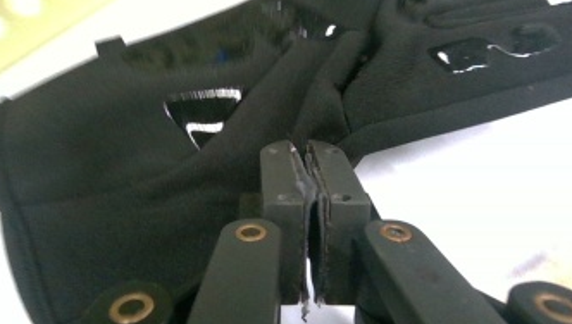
Q1. How far do you reckon the black glove @ x=162, y=142 is from point x=493, y=90?
a) 11cm
b) 33cm
c) 6cm
d) 19cm
A1. a

Q2. How far do you reckon point x=348, y=78 is from point x=105, y=181?
a) 29cm
b) 16cm
c) 9cm
d) 55cm
A2. c

Q3. How far do you reckon point x=47, y=233 is from point x=45, y=62?
a) 5cm
b) 8cm
c) 12cm
A3. b

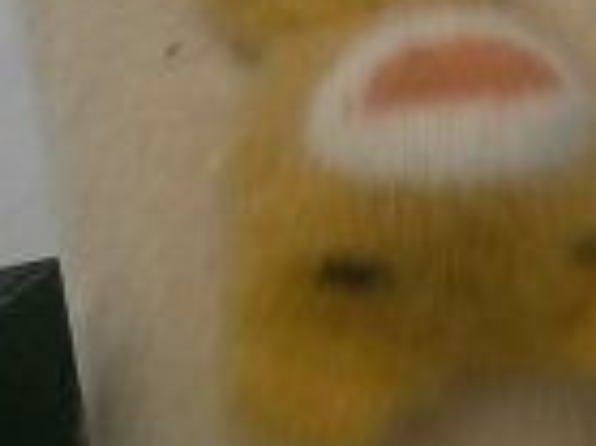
Q4. How far do you reckon point x=345, y=366 is from point x=45, y=242?
a) 5cm
b) 7cm
A4. b

Q5. How far do you reckon point x=152, y=79 is from point x=512, y=375?
a) 5cm
b) 11cm
c) 42cm
d) 21cm
A5. a

Q6. How far do you reckon point x=362, y=413 is from point x=593, y=2?
a) 11cm
b) 6cm
A6. b

